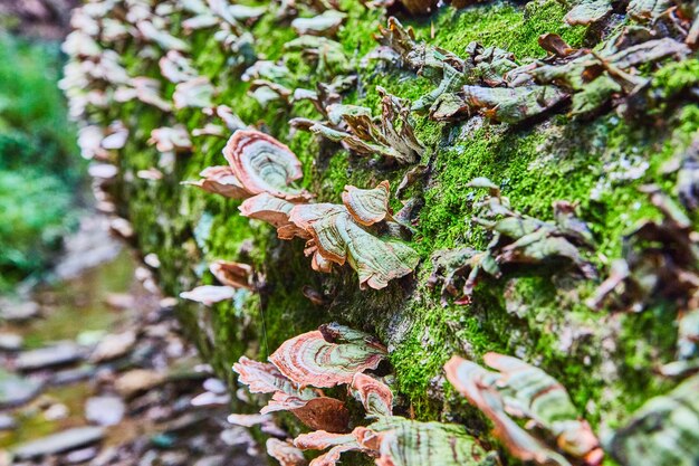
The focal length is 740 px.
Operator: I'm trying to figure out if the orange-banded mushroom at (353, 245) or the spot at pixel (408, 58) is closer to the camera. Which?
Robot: the orange-banded mushroom at (353, 245)
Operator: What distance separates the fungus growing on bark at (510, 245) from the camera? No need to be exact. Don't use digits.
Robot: two hundred ninety-nine millimetres
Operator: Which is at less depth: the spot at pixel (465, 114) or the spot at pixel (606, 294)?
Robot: the spot at pixel (606, 294)
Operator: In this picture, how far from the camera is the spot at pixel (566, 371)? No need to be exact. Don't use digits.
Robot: two hundred eighty-one millimetres
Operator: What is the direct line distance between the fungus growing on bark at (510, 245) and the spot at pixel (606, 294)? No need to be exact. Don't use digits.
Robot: forty-three millimetres
